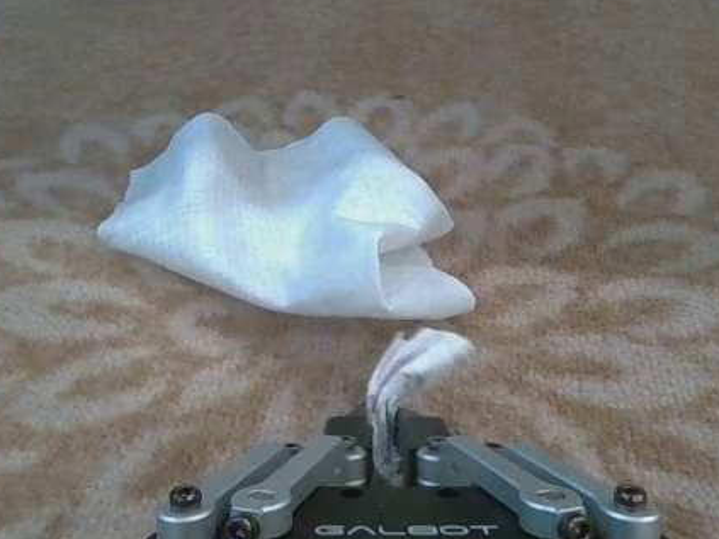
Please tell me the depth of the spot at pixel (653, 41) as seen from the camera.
It's 51.0 centimetres away.
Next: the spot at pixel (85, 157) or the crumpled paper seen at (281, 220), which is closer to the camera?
The crumpled paper seen at (281, 220).
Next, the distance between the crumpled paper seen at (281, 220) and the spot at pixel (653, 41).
I get 37.4 centimetres.
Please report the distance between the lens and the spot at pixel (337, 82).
Close to 44.2 centimetres.
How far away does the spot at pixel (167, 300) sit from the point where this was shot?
27.2 centimetres.
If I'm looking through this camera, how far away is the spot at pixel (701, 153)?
Roughly 37.6 centimetres.
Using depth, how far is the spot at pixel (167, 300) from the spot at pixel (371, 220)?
~9.0 centimetres
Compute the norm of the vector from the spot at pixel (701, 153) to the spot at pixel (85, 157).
It comes to 34.2 centimetres.
